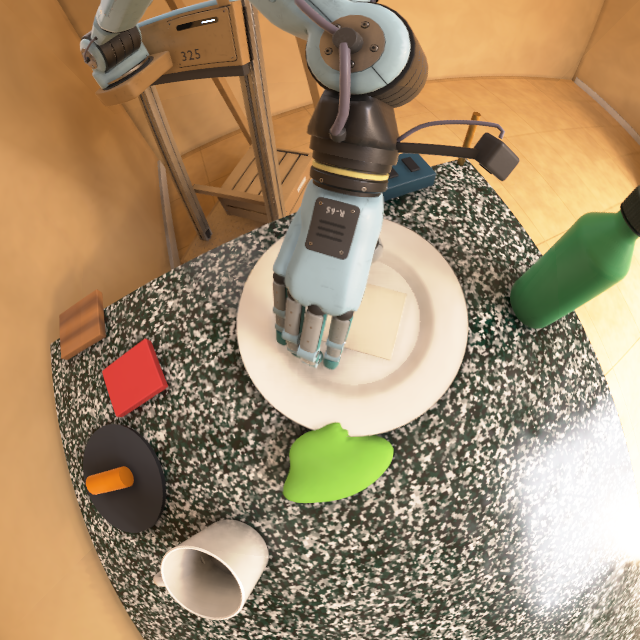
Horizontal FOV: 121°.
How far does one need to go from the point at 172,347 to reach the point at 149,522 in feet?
0.76

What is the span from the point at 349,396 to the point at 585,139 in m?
3.10

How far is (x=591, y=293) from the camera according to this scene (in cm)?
20.1

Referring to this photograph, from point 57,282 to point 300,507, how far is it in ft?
2.41

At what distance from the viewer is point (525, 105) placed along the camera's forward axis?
172.7 cm

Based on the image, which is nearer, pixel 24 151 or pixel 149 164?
pixel 24 151

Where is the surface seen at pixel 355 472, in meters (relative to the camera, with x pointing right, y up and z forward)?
(0.034, -0.145, 0.264)

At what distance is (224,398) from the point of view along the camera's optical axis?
327mm

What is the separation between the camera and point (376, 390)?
0.993ft

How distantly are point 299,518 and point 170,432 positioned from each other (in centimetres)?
18.1

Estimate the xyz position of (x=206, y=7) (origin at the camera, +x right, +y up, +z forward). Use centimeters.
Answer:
(-23.6, 65.0, 35.8)

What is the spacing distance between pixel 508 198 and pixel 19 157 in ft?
7.03

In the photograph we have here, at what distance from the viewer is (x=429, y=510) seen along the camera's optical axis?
26.7 cm

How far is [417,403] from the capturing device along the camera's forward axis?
0.29 meters

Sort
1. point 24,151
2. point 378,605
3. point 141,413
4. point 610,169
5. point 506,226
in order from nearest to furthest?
point 378,605, point 141,413, point 506,226, point 24,151, point 610,169

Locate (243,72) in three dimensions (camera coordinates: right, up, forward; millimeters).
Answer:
(-170, 551, 505)

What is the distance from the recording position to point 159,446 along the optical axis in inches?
12.41

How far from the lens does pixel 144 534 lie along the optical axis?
27.9 cm

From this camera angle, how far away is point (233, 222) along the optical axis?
1.32 metres

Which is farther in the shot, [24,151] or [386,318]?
[24,151]

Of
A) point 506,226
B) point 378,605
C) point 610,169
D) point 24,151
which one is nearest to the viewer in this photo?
point 378,605

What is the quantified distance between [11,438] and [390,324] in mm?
617

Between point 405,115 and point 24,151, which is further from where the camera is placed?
point 405,115
